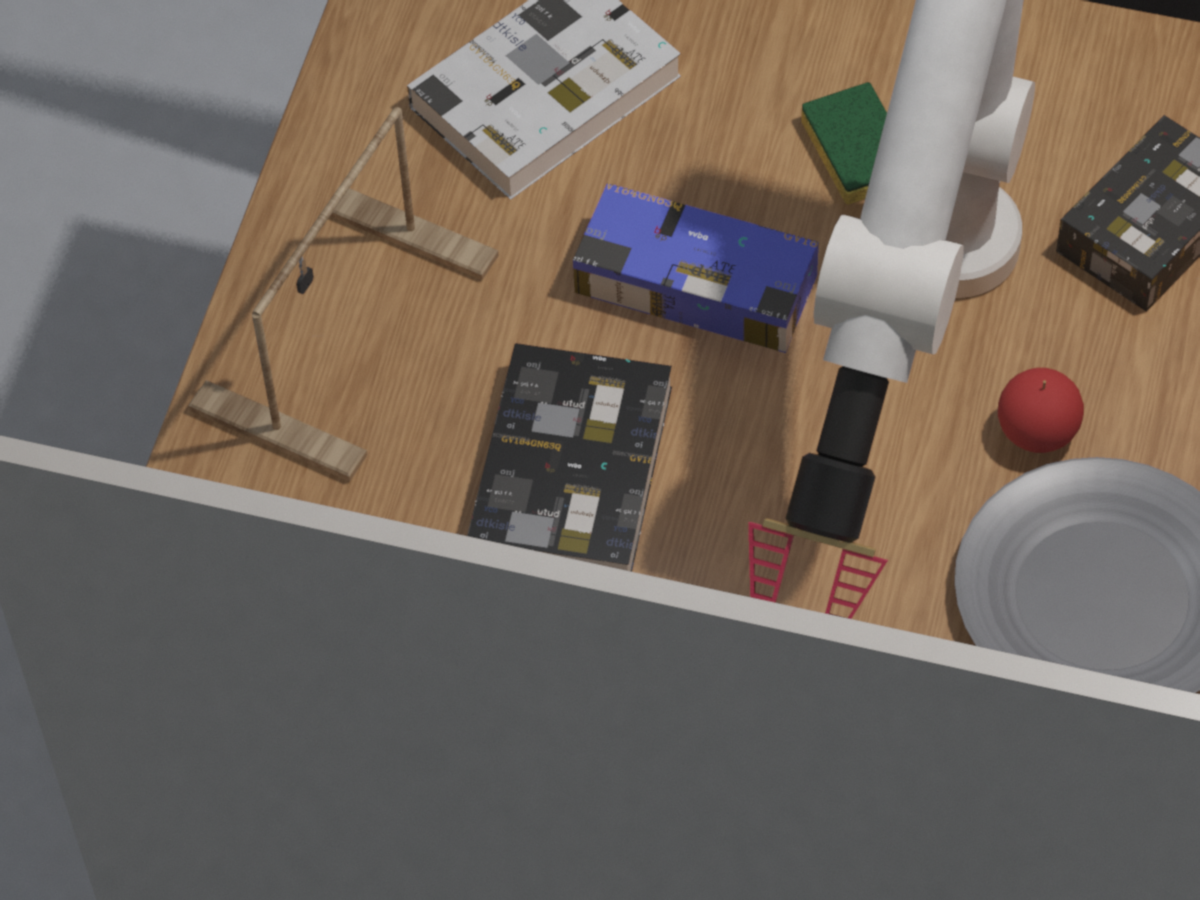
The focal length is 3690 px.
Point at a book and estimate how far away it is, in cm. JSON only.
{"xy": [573, 455], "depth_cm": 310.8}
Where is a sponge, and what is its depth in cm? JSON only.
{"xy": [847, 136], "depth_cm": 329.1}
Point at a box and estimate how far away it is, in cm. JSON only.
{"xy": [1140, 217], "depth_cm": 320.5}
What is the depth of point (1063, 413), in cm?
308.8
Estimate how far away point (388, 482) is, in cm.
313.8
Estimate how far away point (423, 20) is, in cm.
340.8
